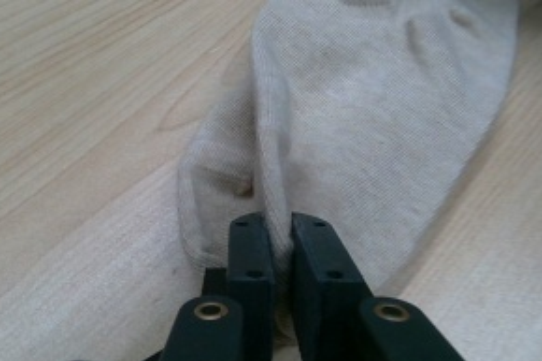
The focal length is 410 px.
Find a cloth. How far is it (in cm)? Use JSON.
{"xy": [341, 141], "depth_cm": 13.1}
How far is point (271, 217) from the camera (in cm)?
10.1
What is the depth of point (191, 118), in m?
0.147
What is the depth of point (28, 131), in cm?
14.3
